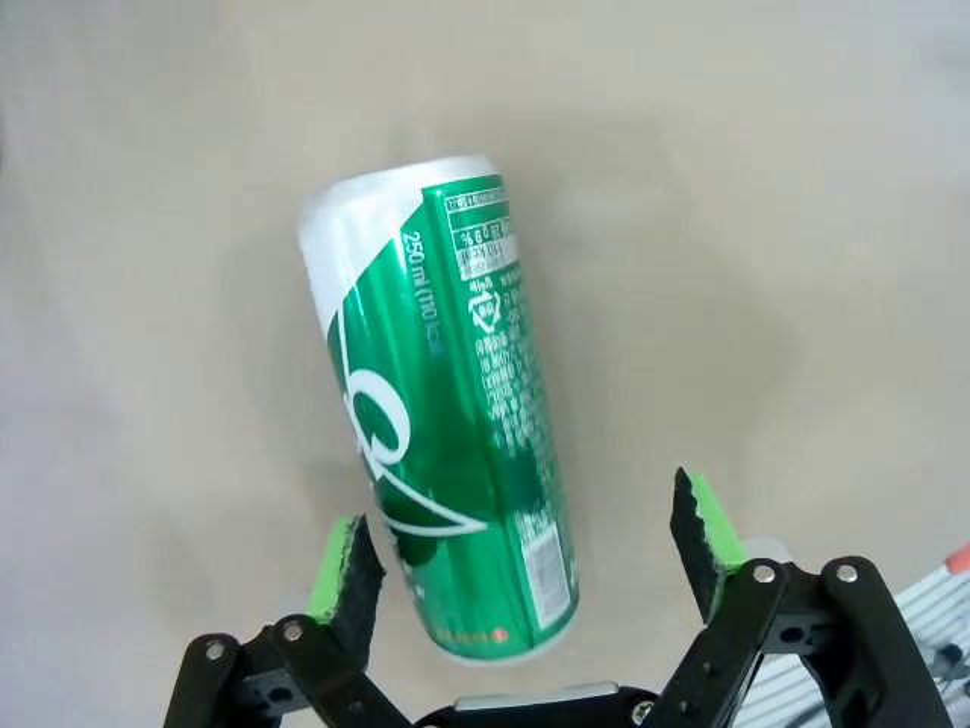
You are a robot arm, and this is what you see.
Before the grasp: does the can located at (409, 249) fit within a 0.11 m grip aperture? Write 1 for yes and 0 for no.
1
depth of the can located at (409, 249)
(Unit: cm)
around 11.0 cm
